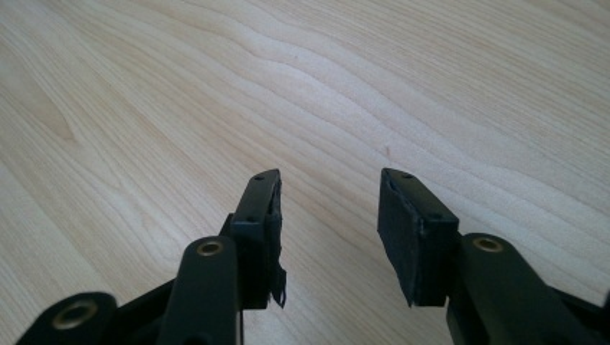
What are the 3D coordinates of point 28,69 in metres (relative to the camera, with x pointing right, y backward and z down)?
(-0.187, -0.210, -0.069)

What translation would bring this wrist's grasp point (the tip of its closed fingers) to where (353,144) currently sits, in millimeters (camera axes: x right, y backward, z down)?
(16, -46, -21)

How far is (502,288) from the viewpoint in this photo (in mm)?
57

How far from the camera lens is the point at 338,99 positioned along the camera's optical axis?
0.548 ft

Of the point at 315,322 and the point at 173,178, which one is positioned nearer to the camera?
the point at 315,322

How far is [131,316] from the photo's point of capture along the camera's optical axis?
6.0 cm

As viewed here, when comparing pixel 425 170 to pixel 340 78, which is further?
pixel 340 78

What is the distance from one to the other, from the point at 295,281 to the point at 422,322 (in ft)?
0.19

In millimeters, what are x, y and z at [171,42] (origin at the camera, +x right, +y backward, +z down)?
(-84, -197, -82)

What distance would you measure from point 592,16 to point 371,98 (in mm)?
117

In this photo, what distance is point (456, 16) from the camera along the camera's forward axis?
0.17 metres

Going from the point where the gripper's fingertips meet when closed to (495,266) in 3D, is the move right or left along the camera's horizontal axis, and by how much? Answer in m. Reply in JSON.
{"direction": "right", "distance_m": 0.029}

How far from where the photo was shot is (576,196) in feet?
0.45

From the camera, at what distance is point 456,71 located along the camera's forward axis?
0.529 feet

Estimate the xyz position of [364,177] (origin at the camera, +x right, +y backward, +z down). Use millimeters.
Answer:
(29, -153, 3)

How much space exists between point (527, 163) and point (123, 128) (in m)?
0.21

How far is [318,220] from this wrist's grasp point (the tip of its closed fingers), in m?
0.04

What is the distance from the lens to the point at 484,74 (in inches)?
6.24

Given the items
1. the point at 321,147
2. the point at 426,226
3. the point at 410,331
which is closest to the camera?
the point at 426,226

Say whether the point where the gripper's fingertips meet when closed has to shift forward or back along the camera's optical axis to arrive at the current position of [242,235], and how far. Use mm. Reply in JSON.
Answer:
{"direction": "back", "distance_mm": 40}

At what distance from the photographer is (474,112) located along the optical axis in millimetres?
154

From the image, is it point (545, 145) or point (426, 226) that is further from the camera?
point (545, 145)

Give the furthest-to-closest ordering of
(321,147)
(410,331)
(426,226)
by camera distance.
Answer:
(321,147)
(410,331)
(426,226)

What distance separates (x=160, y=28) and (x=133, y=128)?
0.234ft

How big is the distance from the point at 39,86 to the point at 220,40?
126mm

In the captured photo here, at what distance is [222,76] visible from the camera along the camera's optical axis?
183 millimetres
